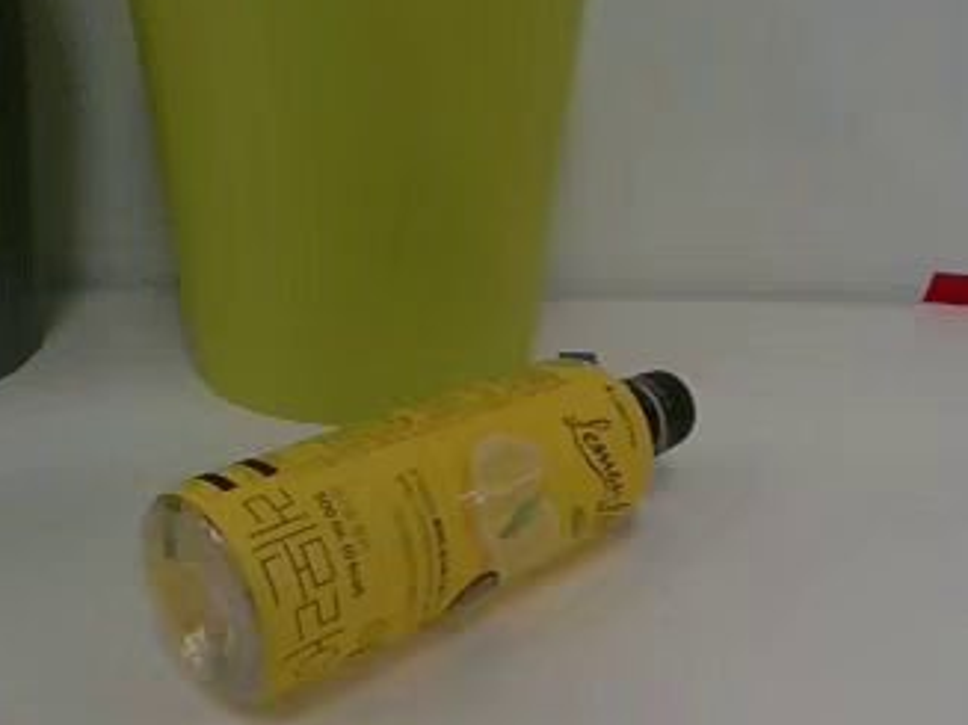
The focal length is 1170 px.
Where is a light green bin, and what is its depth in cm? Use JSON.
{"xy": [356, 87], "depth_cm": 41.2}
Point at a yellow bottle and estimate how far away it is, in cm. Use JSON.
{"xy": [273, 572], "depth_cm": 29.4}
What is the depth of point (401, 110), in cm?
41.9
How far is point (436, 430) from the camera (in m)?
0.343
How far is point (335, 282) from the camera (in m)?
0.457
